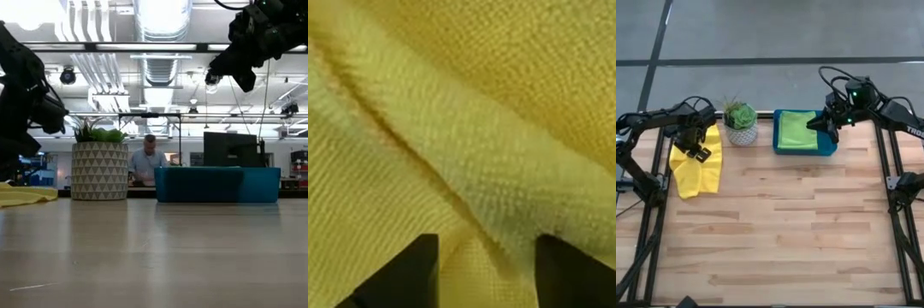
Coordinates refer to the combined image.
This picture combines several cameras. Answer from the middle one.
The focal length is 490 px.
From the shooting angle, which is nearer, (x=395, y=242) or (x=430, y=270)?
(x=430, y=270)

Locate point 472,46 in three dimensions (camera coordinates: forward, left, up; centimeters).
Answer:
(11.4, -0.2, 2.5)

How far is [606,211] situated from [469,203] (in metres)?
0.03

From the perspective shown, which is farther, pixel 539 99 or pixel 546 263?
pixel 539 99

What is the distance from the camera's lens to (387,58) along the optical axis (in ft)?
0.33

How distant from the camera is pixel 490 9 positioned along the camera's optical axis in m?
0.11

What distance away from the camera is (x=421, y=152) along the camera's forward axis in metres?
0.10

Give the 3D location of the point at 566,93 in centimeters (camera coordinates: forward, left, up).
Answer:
(11.7, -2.5, 1.4)

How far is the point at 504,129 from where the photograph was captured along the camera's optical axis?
100 millimetres

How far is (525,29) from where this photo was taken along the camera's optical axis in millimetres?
111

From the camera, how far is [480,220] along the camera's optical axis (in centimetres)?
11.0

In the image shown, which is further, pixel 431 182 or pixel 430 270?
pixel 431 182

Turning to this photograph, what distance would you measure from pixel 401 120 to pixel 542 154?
0.03m

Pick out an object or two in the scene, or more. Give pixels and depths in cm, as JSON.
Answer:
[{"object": "yellow towel", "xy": [484, 220], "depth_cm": 10.9}]

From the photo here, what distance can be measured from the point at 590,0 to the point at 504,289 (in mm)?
83

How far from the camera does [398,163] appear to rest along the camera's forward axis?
0.11m

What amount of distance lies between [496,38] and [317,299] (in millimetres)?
79

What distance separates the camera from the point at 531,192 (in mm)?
101
